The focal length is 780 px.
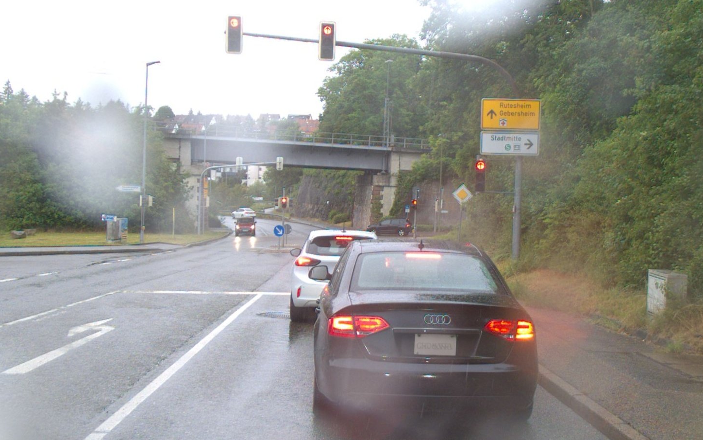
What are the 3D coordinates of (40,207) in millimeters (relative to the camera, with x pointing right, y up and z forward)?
(-23124, 861, 58594)

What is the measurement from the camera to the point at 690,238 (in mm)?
11843

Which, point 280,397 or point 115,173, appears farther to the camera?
point 115,173

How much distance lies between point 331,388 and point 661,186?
9.68 meters

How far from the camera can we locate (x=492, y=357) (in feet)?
18.1

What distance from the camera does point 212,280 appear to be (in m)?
21.6

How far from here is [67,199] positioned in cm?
5980

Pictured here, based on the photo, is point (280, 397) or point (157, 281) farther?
point (157, 281)

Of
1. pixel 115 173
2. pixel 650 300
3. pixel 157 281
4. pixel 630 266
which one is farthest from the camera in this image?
pixel 115 173

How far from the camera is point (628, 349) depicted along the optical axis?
9.77m

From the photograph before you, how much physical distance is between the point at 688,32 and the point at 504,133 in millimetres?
7997

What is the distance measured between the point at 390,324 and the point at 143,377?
3334 mm

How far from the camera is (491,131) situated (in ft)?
69.7

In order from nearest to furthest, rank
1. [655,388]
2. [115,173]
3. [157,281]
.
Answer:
[655,388] < [157,281] < [115,173]

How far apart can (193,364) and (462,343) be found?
12.7 feet

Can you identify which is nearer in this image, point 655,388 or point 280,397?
point 280,397

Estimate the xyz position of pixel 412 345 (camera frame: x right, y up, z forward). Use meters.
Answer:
(0.44, -0.85, 5.56)

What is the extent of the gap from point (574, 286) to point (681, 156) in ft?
15.1

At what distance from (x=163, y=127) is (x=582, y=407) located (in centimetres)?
7233

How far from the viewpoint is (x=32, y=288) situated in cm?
1811

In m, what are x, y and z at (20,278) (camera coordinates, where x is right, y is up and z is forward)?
(-9.29, -1.56, 22.11)

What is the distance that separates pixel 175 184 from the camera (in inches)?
2629

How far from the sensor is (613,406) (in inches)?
243
